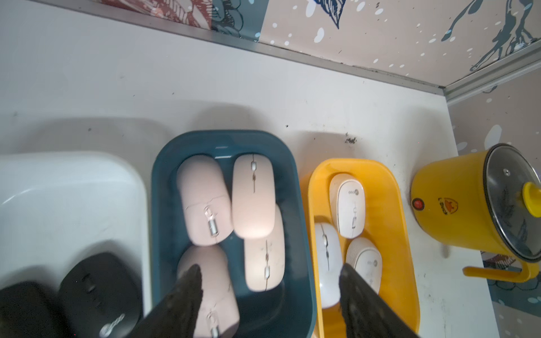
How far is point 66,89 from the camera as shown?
23.7 cm

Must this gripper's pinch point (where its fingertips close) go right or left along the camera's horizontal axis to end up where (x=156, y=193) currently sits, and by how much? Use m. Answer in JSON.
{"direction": "left", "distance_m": 0.111}

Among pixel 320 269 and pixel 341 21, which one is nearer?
pixel 320 269

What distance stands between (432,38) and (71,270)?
0.669 metres

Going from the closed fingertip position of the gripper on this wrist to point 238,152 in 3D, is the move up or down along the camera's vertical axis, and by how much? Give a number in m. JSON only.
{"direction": "up", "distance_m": 0.068}

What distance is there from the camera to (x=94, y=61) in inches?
9.99

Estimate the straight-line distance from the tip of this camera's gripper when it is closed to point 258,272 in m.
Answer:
0.171

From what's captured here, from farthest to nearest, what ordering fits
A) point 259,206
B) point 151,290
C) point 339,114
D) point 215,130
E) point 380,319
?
point 339,114, point 259,206, point 215,130, point 151,290, point 380,319

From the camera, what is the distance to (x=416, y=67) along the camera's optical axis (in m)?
0.466

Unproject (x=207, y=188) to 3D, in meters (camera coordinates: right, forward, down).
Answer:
(-0.075, 0.233, 0.026)

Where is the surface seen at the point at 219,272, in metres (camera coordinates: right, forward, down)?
(-0.059, 0.223, 0.118)

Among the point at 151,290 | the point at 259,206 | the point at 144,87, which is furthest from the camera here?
the point at 144,87

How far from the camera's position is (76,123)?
0.233m

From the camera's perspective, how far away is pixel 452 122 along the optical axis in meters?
0.547

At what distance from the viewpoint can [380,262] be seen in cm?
30.4

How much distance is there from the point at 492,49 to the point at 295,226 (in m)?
0.589

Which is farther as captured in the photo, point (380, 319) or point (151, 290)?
point (151, 290)

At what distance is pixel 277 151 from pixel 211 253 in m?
0.146

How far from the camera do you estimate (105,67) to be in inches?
10.11

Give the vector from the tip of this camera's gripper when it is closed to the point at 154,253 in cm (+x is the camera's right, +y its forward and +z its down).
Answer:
(-10.8, 8.3, 2.7)

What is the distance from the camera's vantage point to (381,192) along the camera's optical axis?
319 millimetres

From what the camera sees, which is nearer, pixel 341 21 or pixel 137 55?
pixel 137 55

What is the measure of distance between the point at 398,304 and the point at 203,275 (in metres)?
0.294

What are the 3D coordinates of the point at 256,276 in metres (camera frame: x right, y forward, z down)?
(-0.016, 0.246, 0.135)

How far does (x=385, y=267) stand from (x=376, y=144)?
216 millimetres

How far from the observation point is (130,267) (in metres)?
0.219

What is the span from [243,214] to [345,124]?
0.872 ft
